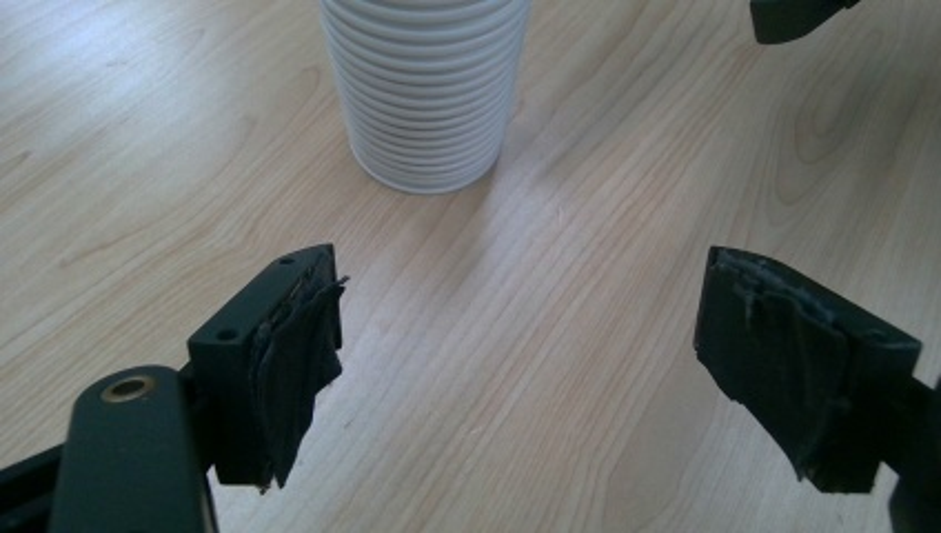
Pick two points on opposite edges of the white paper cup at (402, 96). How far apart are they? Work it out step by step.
Actual size ≈ 6.4 cm
Opposite edges: (340, 96), (511, 96)
Apparent size = 511 − 340 = 171 px
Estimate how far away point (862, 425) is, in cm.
6.9
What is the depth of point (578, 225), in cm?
21.1
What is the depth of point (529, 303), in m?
0.194
